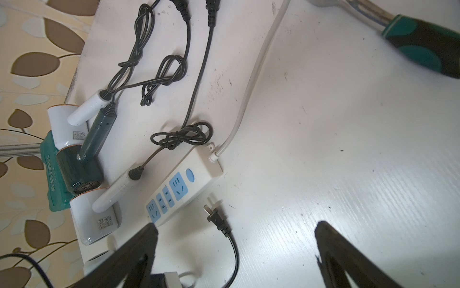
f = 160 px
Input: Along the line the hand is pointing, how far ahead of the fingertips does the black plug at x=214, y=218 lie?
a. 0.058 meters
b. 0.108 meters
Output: b. 0.108 meters
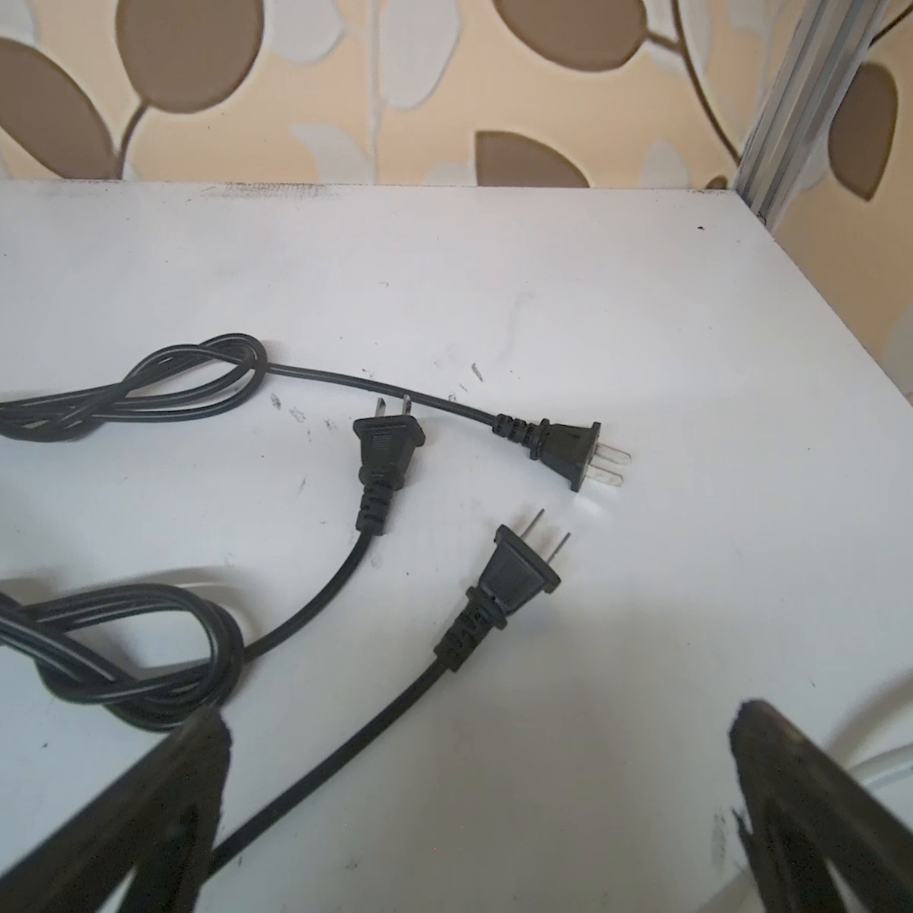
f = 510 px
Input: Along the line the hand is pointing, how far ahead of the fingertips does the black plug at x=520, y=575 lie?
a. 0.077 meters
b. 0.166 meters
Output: a. 0.077 meters
